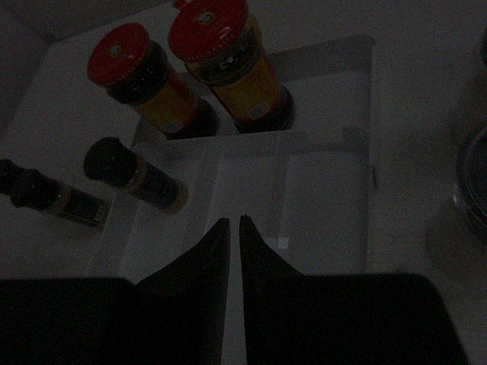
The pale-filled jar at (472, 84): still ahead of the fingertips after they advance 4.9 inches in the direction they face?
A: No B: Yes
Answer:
A
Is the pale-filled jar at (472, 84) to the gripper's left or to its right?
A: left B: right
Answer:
B
